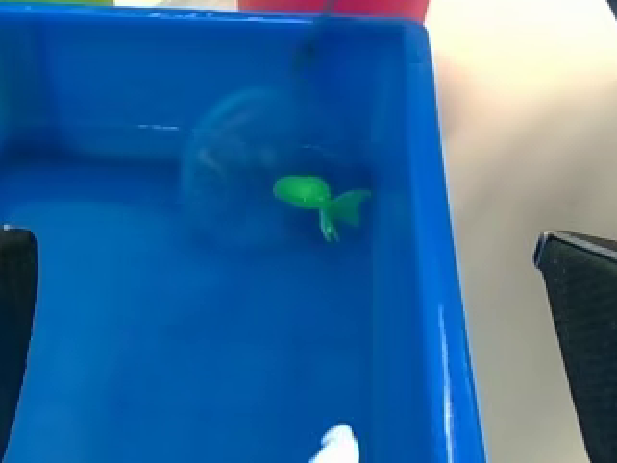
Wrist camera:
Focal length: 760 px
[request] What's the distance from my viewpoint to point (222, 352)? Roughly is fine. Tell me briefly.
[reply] I'd estimate 24 cm.
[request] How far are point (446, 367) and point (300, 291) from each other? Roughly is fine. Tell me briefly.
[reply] Just about 11 cm.
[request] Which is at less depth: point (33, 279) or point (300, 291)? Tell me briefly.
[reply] Should be point (33, 279).
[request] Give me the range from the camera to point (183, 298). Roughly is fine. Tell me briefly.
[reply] Depth: 26 cm.
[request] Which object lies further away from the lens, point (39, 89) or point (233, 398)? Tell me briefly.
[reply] Looks like point (39, 89).
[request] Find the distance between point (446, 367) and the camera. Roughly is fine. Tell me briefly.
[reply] 16 cm or so.
